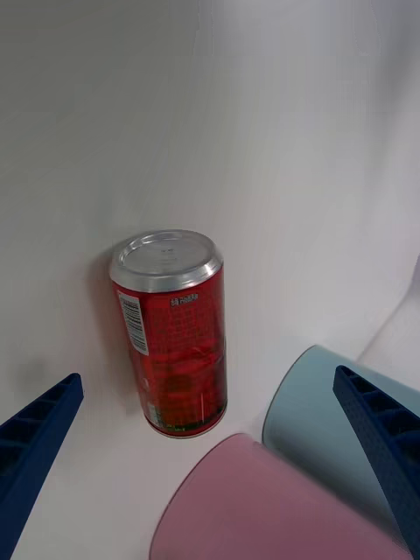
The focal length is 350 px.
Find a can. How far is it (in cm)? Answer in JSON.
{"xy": [171, 300], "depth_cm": 13.9}
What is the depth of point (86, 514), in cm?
21.7
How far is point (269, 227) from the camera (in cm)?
26.5
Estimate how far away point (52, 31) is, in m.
0.117
